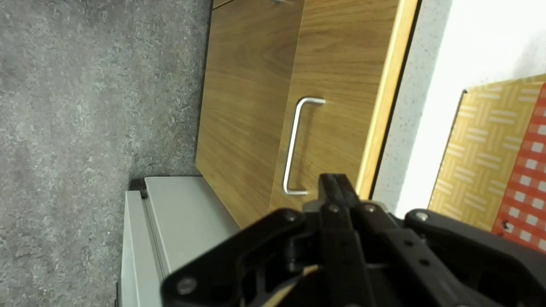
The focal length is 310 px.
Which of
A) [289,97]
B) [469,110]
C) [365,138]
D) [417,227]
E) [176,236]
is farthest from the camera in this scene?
[176,236]

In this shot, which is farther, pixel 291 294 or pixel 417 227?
pixel 417 227

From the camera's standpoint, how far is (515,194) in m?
0.194

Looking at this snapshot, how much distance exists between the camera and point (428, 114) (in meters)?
0.239

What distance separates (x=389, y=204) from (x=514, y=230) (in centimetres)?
8.6

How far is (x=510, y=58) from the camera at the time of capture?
257 mm

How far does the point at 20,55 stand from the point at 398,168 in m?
0.991

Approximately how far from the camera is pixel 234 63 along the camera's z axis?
0.696m

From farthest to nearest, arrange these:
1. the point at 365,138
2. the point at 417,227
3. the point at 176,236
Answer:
the point at 176,236
the point at 365,138
the point at 417,227

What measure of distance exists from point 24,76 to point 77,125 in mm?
173

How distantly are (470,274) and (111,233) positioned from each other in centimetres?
114.0

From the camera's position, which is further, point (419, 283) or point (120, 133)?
point (120, 133)

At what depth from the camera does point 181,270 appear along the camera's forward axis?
0.304 ft

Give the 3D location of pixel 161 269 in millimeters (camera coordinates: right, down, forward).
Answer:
(-210, 216, 583)

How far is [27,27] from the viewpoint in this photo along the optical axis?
814 millimetres

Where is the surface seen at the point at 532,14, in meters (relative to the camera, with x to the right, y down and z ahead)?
(0.209, -0.113, 0.253)

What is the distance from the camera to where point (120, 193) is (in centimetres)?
102.0

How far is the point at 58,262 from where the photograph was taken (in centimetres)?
100.0

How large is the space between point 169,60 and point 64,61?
0.278m

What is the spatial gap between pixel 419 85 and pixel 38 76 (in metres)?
0.981

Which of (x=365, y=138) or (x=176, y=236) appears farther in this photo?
(x=176, y=236)

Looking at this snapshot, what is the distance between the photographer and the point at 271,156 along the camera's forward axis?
1.656 feet

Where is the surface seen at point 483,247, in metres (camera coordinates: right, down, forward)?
(0.067, 0.030, 0.101)
